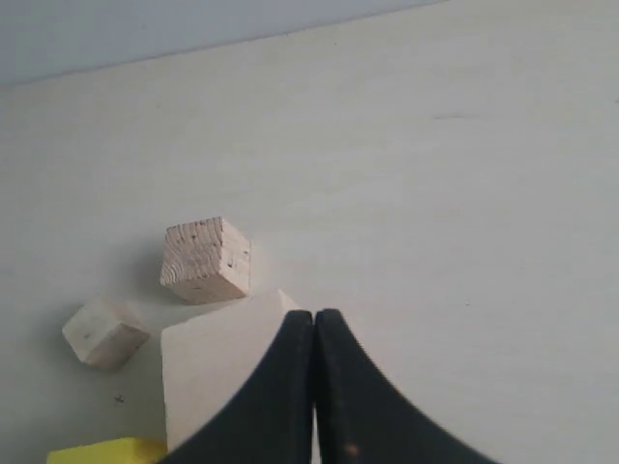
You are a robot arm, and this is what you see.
For alignment with the large pale wood cube at (208, 376), the direction of travel is left.
Seen from the wrist camera, the large pale wood cube at (208, 376) sits off the gripper axis vertically, at 4.3 inches down.
